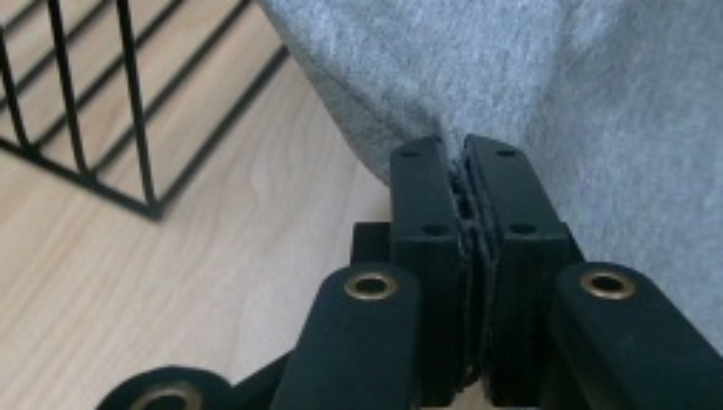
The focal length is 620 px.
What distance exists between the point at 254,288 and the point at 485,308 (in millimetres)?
127

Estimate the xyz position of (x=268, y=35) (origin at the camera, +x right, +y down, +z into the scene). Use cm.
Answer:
(-3.9, -7.3, 26.9)

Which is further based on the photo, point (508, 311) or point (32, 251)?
point (32, 251)

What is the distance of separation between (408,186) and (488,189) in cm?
1.3

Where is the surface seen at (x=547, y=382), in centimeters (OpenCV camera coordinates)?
(2.6, 2.5, 8.4)

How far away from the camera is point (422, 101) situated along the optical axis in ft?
0.409

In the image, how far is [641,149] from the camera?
0.190 meters

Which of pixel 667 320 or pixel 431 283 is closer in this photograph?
pixel 667 320

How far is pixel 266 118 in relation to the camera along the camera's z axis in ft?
0.800

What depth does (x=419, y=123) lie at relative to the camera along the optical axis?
12.6 centimetres

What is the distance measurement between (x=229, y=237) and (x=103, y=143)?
7.2 centimetres

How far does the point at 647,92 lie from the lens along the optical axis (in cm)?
19.7

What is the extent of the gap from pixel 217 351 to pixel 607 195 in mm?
129

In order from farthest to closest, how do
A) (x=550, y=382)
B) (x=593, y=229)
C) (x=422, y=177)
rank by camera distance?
(x=593, y=229), (x=422, y=177), (x=550, y=382)

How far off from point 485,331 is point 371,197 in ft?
0.423

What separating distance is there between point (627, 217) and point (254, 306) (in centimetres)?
11.9

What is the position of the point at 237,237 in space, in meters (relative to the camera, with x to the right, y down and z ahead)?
(-0.042, 0.011, 0.217)

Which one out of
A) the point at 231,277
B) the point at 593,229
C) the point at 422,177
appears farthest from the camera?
the point at 231,277

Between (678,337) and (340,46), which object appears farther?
(340,46)

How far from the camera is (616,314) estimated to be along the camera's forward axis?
0.066 m

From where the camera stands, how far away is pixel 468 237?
0.095m

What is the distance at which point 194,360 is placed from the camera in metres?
0.196

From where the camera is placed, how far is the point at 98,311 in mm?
210
